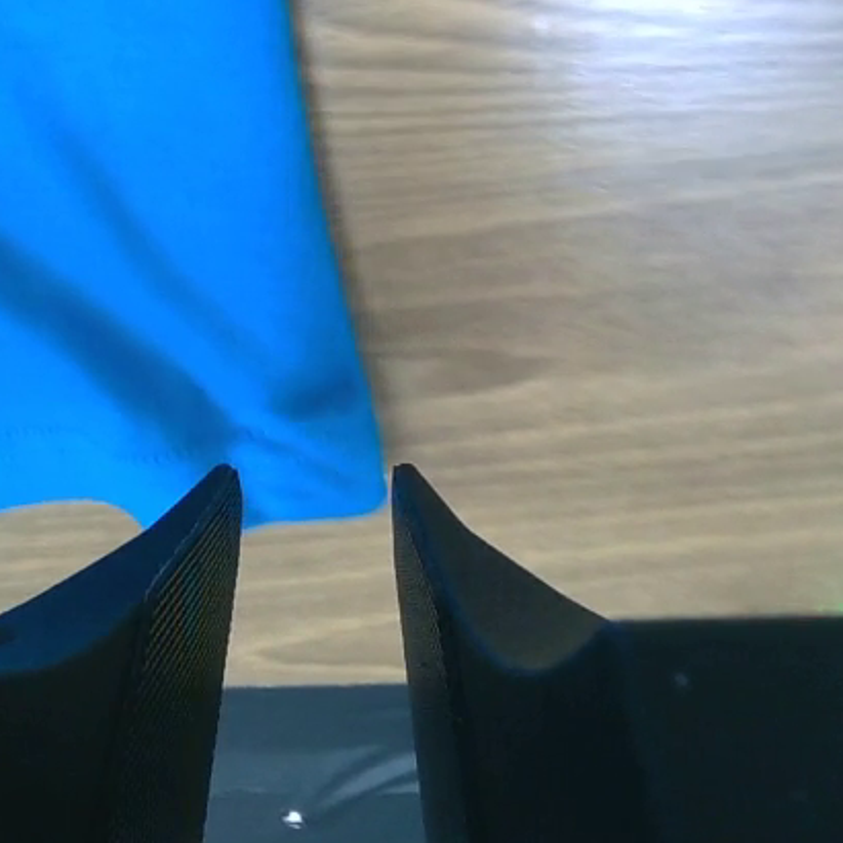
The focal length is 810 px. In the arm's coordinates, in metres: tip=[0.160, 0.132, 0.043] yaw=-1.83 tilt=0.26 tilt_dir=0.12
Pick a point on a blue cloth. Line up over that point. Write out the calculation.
Blue cloth: at (7, 255)
Spot straight below the gripper: (326, 412)
Offset right in the image ~ -0.059 m
Offset up in the image ~ 0.034 m
Image right, in the arm's axes = (cos(yaw), sin(yaw)) = (cos(-1.83), sin(-1.83)) = (-0.256, -0.967)
Image up, in the arm's axes = (-sin(yaw), cos(yaw)) = (0.967, -0.256)
Move = offset right * image right + offset up * image up = -0.059 * (-0.256, -0.967) + 0.034 * (0.967, -0.256) = (0.048, 0.048) m
New position = tip + move = (0.160, 0.132) + (0.048, 0.048) = (0.208, 0.180) m
Length of the move = sqrt(0.048**2 + 0.048**2) = 0.068 m
Lined up before moving (within 0.02 m)? 0.068 >= 0.02, so no
